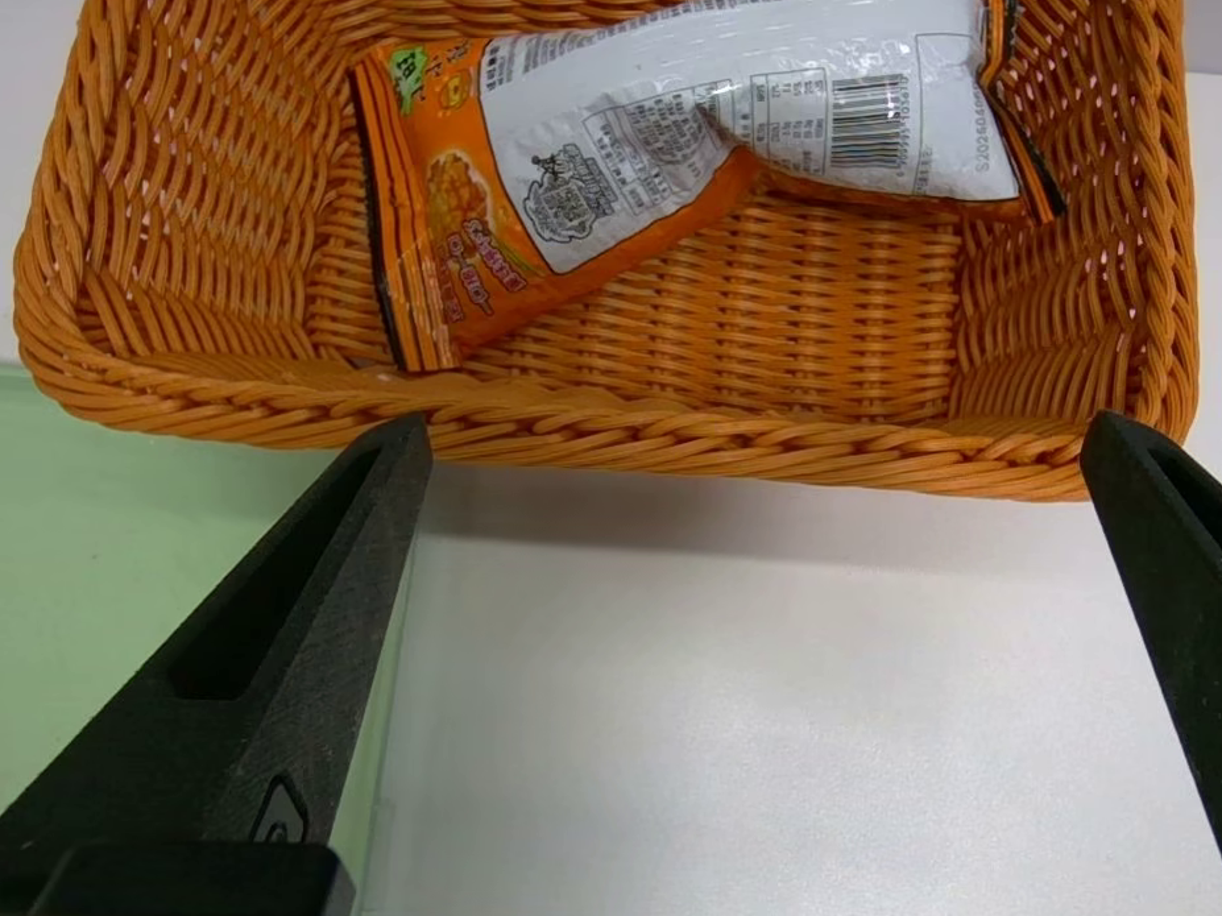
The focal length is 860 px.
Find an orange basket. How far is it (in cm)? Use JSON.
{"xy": [857, 347], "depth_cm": 29.0}
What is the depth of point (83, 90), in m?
0.22
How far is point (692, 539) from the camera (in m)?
0.29
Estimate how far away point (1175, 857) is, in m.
0.27
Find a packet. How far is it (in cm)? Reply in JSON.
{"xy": [563, 145], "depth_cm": 23.4}
